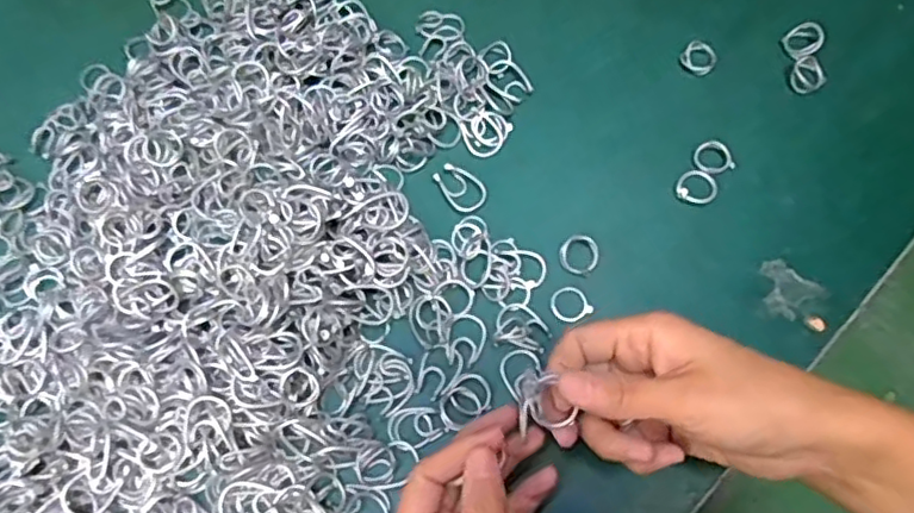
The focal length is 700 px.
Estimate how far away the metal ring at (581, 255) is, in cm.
40.9
